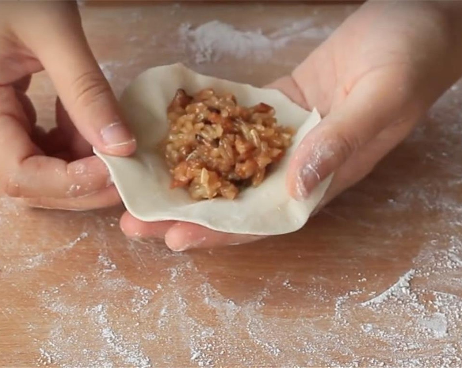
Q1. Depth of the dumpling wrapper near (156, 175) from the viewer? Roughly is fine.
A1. about 41 cm

